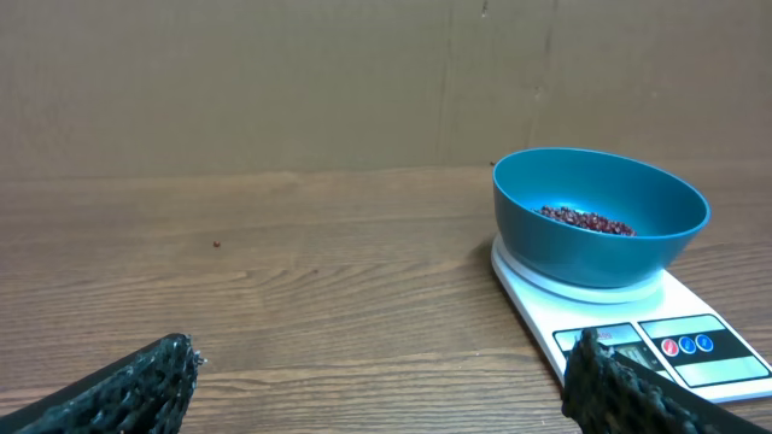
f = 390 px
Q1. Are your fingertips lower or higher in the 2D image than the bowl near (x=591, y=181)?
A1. lower

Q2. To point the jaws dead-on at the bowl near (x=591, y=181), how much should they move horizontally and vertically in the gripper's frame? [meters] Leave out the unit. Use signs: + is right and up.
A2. [0.21, -0.07]

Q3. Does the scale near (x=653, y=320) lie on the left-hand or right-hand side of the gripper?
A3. right

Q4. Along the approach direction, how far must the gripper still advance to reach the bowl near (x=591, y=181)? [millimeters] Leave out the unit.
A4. 307

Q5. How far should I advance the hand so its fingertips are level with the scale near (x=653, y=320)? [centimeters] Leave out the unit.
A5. 17

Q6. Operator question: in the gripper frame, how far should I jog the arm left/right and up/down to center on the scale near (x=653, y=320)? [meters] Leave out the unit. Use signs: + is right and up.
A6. [0.21, -0.14]

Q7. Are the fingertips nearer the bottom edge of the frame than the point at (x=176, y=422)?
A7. no

